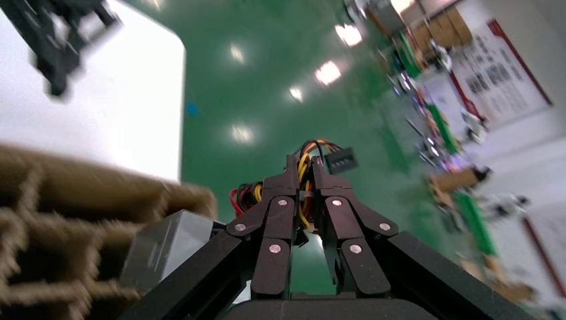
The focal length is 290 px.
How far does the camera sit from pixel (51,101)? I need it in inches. Roughly 26.4 inches.
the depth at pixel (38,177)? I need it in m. Close to 0.392 metres.
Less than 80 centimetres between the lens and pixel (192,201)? Yes
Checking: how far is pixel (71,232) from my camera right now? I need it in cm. Somewhere near 40.6 centimetres.
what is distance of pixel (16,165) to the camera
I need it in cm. 38.3 centimetres from the camera.
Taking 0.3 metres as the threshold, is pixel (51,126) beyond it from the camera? Yes
